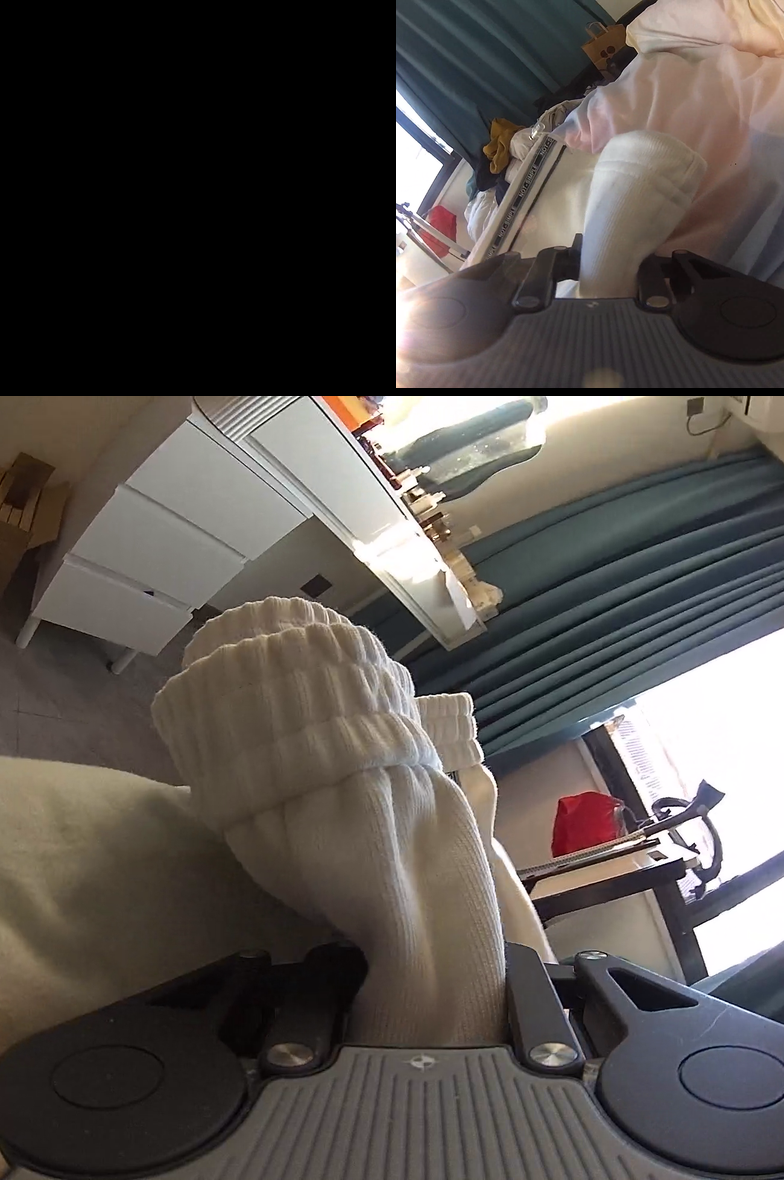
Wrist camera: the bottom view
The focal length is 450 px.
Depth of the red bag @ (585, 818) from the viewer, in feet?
approx. 4.0 ft

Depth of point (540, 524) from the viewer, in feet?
approx. 4.8 ft

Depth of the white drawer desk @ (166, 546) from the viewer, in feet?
approx. 2.3 ft

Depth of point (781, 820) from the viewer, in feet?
approx. 4.0 ft

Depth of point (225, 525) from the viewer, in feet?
approx. 2.4 ft

